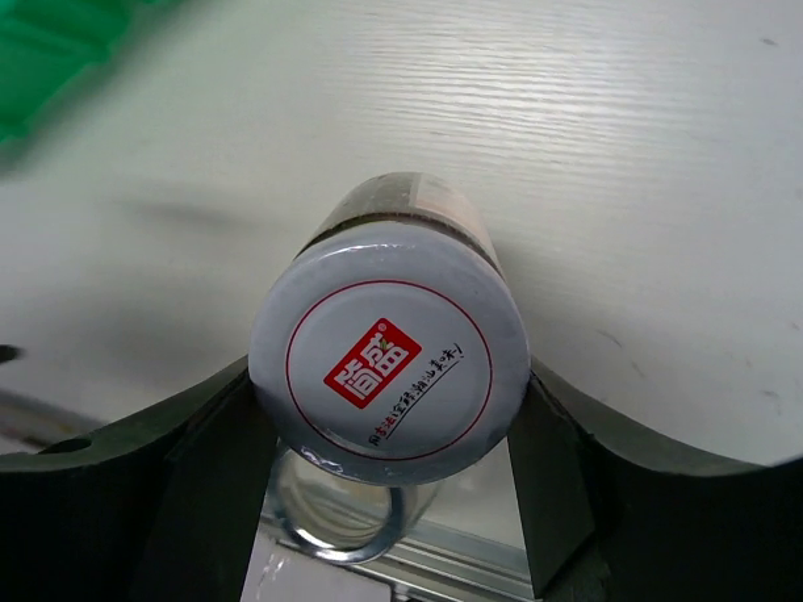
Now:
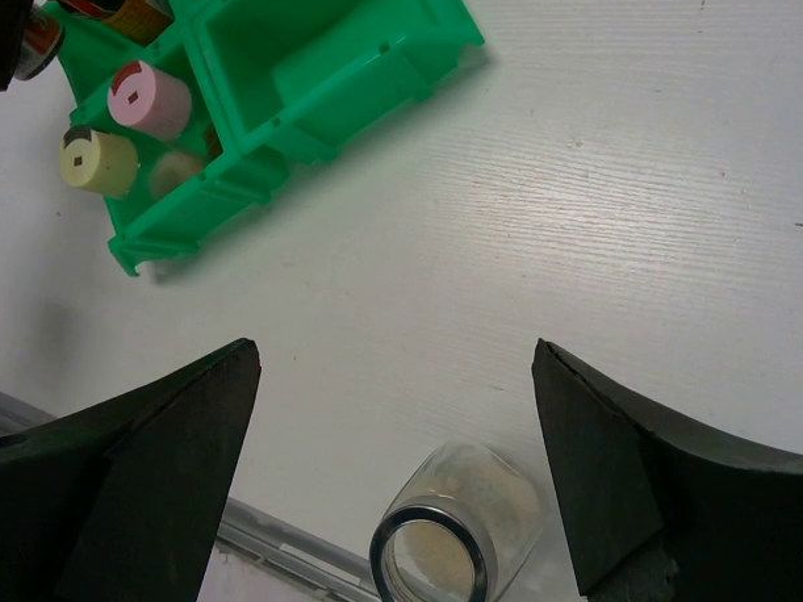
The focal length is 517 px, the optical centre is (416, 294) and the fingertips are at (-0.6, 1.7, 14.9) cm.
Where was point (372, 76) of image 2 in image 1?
out of view
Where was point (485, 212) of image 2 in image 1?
[385, 53]
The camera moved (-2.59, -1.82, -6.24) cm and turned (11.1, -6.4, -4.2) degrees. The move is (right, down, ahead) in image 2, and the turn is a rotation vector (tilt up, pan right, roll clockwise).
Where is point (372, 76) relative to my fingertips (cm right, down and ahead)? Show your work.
Match in image 1: out of view, so can't triangulate
Estimated depth ≈ 34.3 cm
Right of the camera = (x - centre x) × depth / focal length = (372 - 416) × 34.3 / 517 = -2.9 cm
Down from the camera = (y - centre y) × depth / focal length = (76 - 294) × 34.3 / 517 = -14.5 cm
Offset = (right, down, depth) - fingertips = (-2.9, -14.5, 34.3) - (-0.6, 1.7, 14.9) = (-2.3, -16.2, 19.4) cm
Would the fingertips close on that exact spot? no
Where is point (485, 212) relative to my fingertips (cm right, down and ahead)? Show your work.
Match in image 1: (385, 53)
Lens distortion: small
Without the rotation = (385, 53) rotated by (-11.1, 6.4, 4.2) degrees = (456, 166)
Parallax in y = 166 - 212 = -46 px
Pixels from centre = 166 - 294 = -128 px
Depth = (focal length × move down - pixels from centre × move ahead) / parallax = (517 × (-1.82) - (-128) × (-6.24)) / (-46) = (-940.94 - 798.72) / (-46) = -1739.66 / (-46) = 37.8 cm
Right of the camera = (x - centre x) × depth / focal length = (485 - 416) × 37.8 / 517 = 5.0 cm
Down from the camera = (y - centre y) × depth / focal length = (212 - 294) × 37.8 / 517 = -6.0 cm
Offset = (right, down, depth) - fingertips = (5.0, -6.0, 37.8) - (-0.6, 1.7, 14.9) = (5.6, -7.7, 22.9) cm
Would the fingertips close on that exact spot? no
